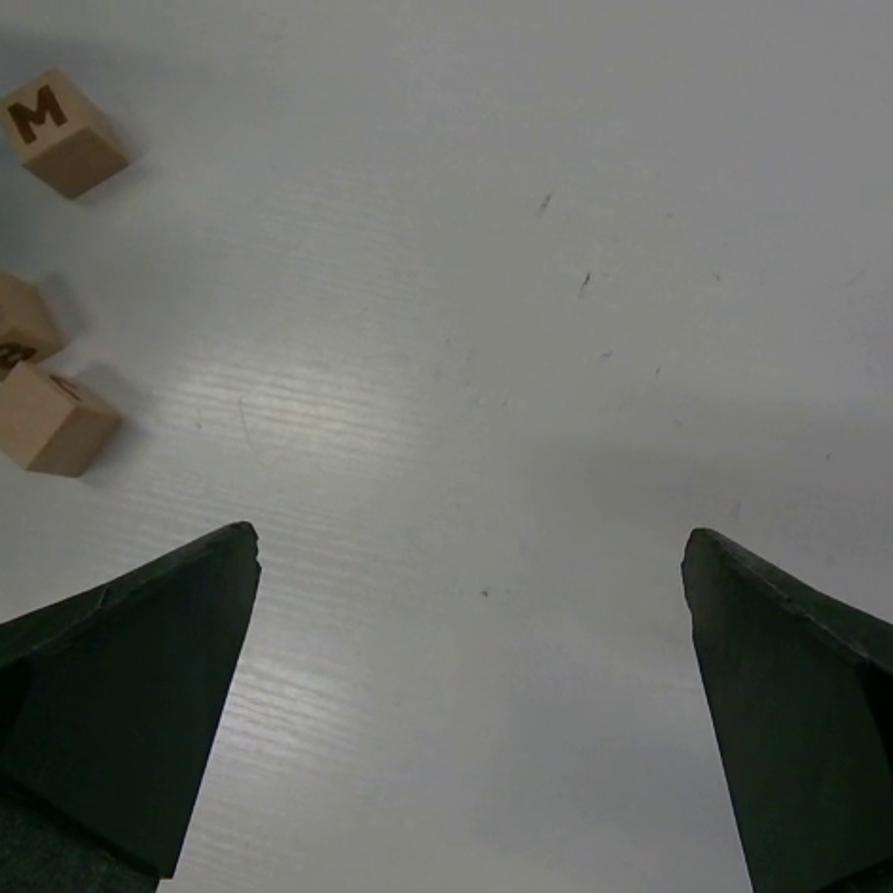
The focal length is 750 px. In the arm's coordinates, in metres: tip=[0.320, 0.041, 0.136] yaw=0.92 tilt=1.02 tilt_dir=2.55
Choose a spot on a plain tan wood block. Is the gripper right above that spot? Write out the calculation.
Plain tan wood block: at (44, 418)
Going straight down, the gripper lands at: (513, 550)
Gap right in the picture ≈ -0.164 m
Gap up in the picture ≈ 0.045 m
Picture right, in the arm's axes = (cos(yaw), sin(yaw)) = (cos(0.92), sin(0.92)) = (0.606, 0.796)
Picture up, in the arm's axes = (-sin(yaw), cos(yaw)) = (-0.796, 0.606)
Move = gap right · picture right + gap up · picture up = -0.164 · (0.606, 0.796) + 0.045 · (-0.796, 0.606) = (-0.135, -0.103) m
Target = tip + move = (0.320, 0.041) + (-0.135, -0.103) = (0.185, -0.062) m
Length of the move = √((-0.135)² + (-0.103)²) = 0.170 m
Lined up (within 0.02 m)? 0.170 ≥ 0.02, so no
